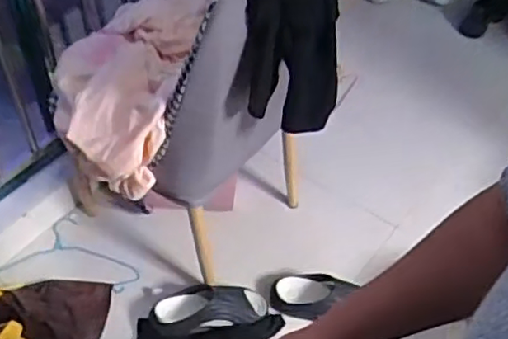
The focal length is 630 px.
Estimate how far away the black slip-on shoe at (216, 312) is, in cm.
157.8
